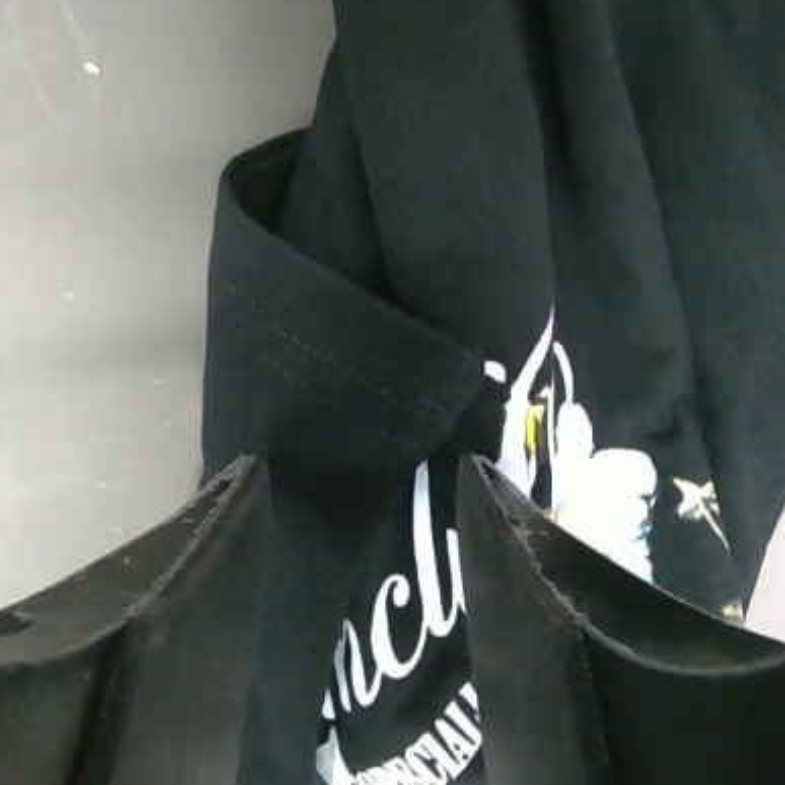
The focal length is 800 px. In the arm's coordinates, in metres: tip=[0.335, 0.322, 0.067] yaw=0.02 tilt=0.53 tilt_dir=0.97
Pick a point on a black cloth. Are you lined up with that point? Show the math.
Black cloth: at (540, 248)
Going straight down, the gripper lands at: (361, 475)
Gap right in the picture ~ 0.036 m
Gap up in the picture ~ 0.039 m
Picture right, in the arm's axes = (cos(yaw), sin(yaw)) = (cos(0.02), sin(0.02)) = (1.000, 0.020)
Picture up, in the arm's axes = (-sin(yaw), cos(yaw)) = (-0.020, 1.000)
Move = gap right * picture right + gap up * picture up = 0.036 * (1.000, 0.020) + 0.039 * (-0.020, 1.000) = (0.035, 0.040) m
New position = tip + move = (0.335, 0.322) + (0.035, 0.040) = (0.370, 0.362) m
Distance to move = sqrt(0.035**2 + 0.040**2) = 0.053 m
Lined up (within 0.02 m)? 0.053 >= 0.02, so no
